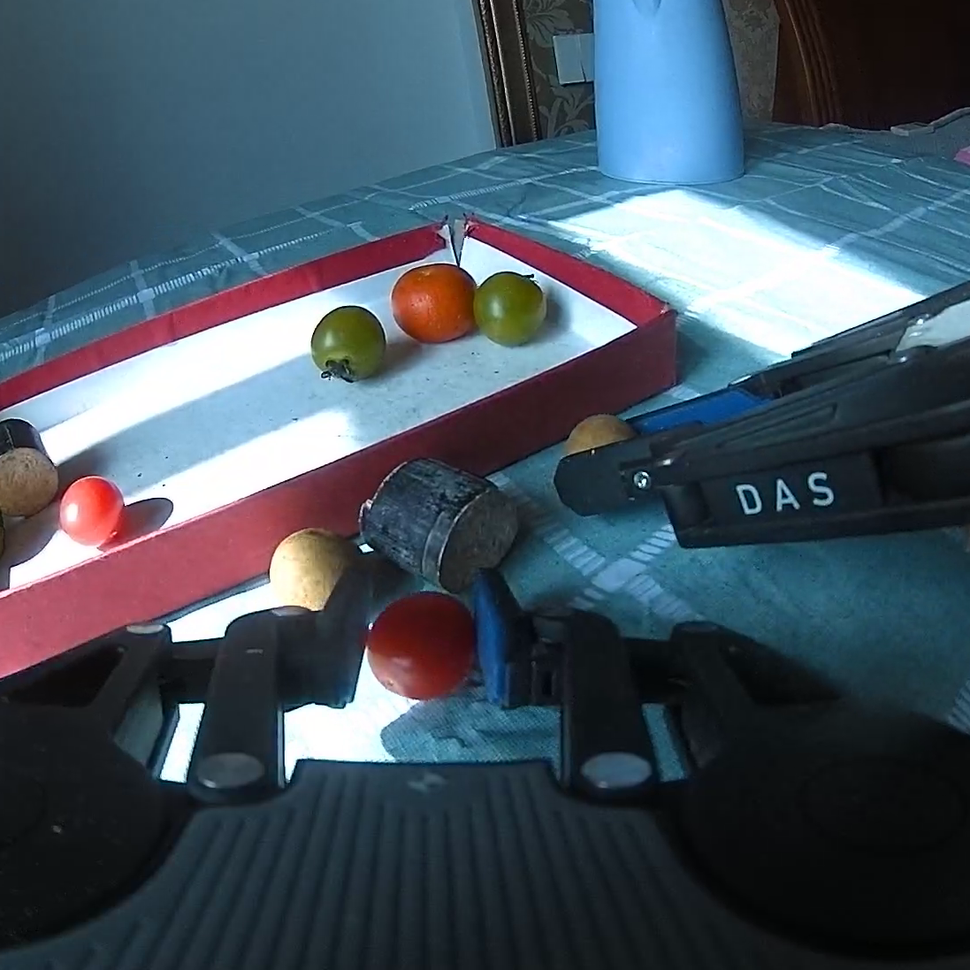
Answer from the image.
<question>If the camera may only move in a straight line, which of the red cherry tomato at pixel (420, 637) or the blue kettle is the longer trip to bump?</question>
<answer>The blue kettle</answer>
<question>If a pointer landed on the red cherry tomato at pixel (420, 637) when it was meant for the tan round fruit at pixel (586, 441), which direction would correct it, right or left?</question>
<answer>Right</answer>
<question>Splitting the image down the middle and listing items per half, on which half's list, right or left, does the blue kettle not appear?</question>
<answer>Left</answer>
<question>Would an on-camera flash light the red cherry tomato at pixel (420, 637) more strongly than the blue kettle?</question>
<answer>Yes</answer>
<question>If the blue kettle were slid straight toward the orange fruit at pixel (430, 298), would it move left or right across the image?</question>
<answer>Left</answer>
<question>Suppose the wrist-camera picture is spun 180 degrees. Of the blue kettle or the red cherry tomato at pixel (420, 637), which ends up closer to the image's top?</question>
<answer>The red cherry tomato</answer>
